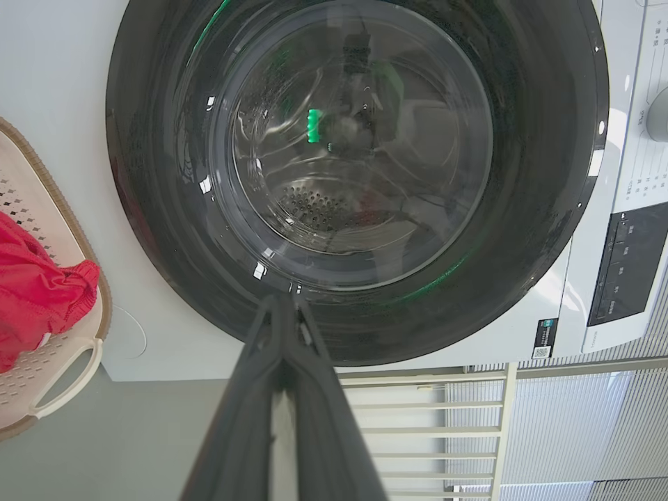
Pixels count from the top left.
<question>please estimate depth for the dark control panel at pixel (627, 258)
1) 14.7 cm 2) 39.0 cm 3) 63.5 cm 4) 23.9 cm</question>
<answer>2)</answer>
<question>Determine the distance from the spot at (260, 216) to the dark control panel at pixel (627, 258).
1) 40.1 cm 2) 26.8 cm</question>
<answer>1)</answer>
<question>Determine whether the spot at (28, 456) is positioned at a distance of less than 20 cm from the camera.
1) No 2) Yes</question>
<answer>1)</answer>
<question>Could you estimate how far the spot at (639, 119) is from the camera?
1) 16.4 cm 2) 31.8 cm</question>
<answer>2)</answer>
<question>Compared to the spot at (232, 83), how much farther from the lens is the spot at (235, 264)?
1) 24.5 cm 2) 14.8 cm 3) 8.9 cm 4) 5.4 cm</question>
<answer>4)</answer>
